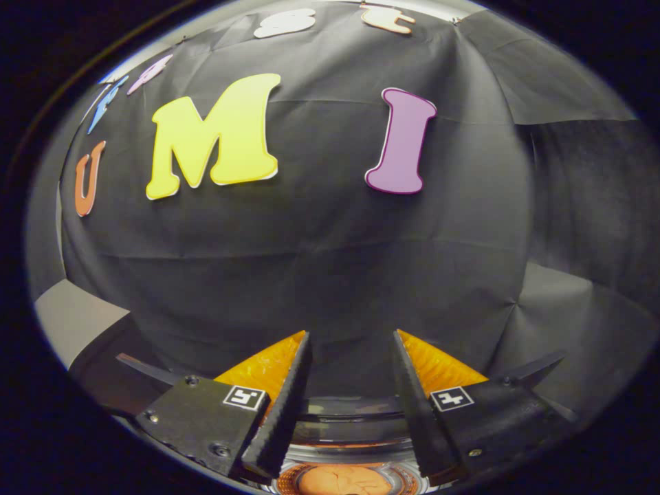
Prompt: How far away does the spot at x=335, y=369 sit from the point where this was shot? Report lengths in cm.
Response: 60.7 centimetres, roughly.

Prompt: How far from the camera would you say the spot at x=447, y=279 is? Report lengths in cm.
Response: The spot at x=447, y=279 sits about 47.8 centimetres away.

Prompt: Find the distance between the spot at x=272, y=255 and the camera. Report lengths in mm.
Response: I'd estimate 481 millimetres.

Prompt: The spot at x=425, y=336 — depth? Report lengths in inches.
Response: It's 21.5 inches away.

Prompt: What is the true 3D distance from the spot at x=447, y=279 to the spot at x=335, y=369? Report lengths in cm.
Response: It comes to 47.0 centimetres.

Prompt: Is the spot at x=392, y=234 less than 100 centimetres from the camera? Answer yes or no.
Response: Yes.

